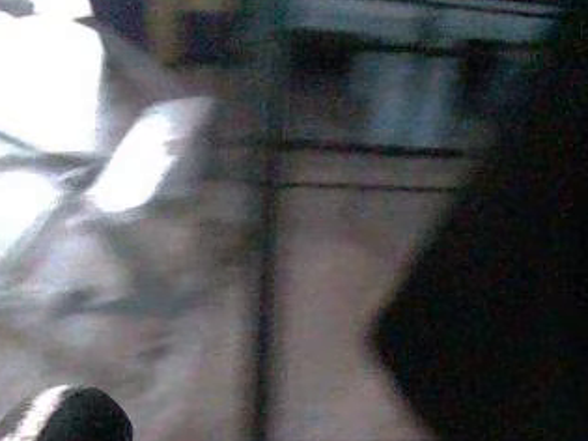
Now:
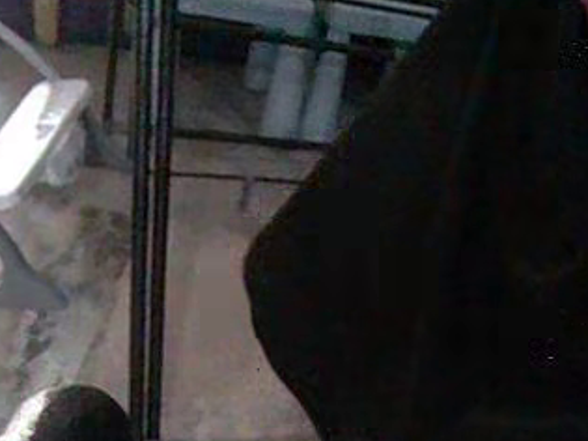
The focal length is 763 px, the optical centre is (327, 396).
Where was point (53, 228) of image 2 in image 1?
[174, 239]
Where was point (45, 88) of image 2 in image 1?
[167, 107]
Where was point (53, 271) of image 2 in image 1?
[173, 281]
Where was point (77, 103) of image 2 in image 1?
[200, 119]
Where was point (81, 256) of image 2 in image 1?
[200, 266]
